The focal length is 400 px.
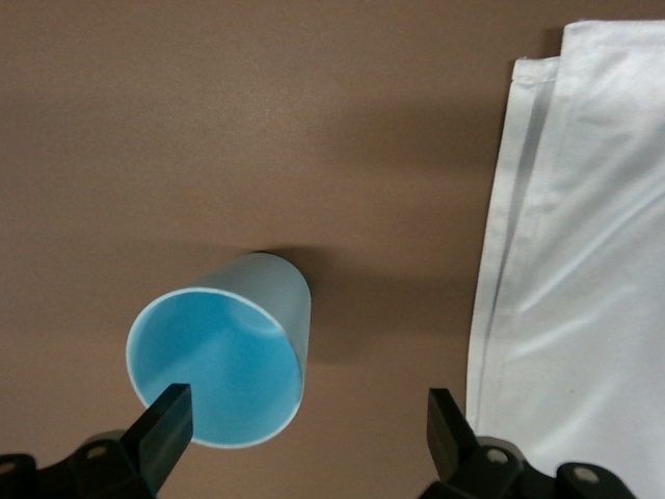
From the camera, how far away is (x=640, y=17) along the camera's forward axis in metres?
0.185

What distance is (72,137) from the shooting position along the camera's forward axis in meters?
0.229

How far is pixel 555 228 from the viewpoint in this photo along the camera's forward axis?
0.213 meters

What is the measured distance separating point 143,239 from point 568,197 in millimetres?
241

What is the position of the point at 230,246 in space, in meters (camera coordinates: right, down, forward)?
(-0.063, -0.004, 0.239)

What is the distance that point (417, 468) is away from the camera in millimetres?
272

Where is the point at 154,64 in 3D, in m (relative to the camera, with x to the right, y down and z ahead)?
(-0.097, -0.101, 0.213)

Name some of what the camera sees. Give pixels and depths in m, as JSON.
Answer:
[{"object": "blue cup", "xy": [223, 364], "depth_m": 0.222}]

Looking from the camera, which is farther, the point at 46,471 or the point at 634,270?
the point at 634,270

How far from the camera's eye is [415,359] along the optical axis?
0.248m

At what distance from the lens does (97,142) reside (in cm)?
22.9

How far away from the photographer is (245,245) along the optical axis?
23.8cm

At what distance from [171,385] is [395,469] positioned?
0.624 ft

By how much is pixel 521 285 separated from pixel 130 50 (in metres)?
0.248

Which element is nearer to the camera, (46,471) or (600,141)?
(46,471)

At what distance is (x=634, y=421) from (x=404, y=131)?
223mm

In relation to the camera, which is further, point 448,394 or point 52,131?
point 52,131

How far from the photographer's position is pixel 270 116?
0.705 ft
